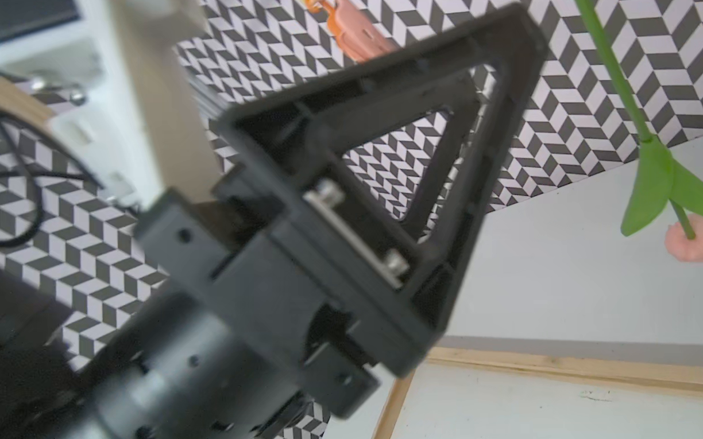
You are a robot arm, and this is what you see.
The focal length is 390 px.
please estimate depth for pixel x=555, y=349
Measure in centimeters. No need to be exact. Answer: About 37 cm.
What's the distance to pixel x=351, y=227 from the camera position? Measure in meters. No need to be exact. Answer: About 0.10 m.
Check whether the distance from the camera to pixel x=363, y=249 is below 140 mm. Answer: Yep.
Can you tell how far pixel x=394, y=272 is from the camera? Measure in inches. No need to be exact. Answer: About 4 in.
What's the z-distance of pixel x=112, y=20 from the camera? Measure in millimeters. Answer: About 116 mm.
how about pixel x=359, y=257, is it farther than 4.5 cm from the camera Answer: Yep.
